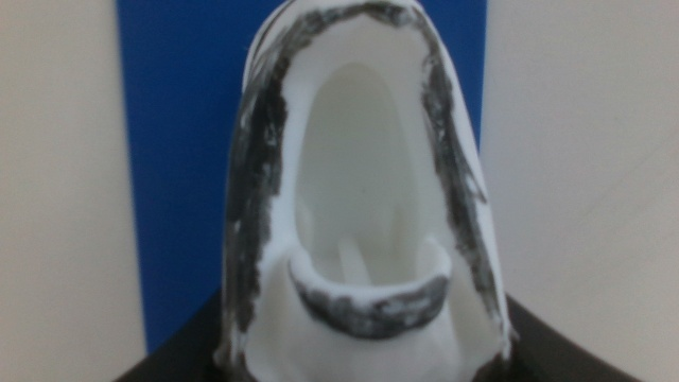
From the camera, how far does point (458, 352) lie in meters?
0.09

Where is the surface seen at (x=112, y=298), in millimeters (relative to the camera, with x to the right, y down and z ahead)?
(-79, 37, 168)

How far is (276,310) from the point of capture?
3.12 inches

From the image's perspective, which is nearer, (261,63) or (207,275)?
(261,63)

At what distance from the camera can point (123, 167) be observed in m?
0.16

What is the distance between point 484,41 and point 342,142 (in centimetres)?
5.0

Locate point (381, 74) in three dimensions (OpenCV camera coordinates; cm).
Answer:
(1.1, -3.2, 13.0)

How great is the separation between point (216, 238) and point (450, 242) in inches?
3.17

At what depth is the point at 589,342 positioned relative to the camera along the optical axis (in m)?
0.15

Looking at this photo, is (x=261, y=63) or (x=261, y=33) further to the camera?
(x=261, y=33)

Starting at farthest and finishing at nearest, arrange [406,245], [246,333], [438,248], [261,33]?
[261,33] > [406,245] > [438,248] > [246,333]

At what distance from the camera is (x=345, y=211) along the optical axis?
136 millimetres

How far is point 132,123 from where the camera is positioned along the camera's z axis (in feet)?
0.52

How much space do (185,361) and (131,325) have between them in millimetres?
99

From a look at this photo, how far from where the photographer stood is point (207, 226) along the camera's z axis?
0.16 metres

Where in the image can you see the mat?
(180, 159)

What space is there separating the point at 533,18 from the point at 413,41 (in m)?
0.04

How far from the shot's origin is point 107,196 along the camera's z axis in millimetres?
165
